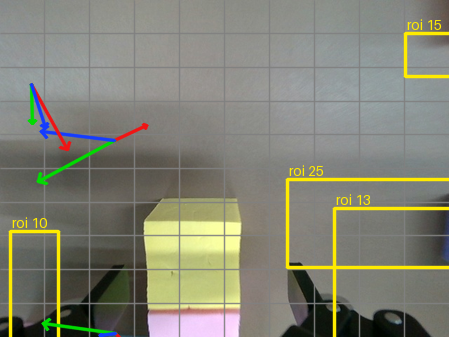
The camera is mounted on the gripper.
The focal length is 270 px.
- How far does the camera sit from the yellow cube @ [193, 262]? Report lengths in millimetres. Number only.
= 170
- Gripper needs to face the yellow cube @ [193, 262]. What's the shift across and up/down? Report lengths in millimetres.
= 10 to the left, 0 up
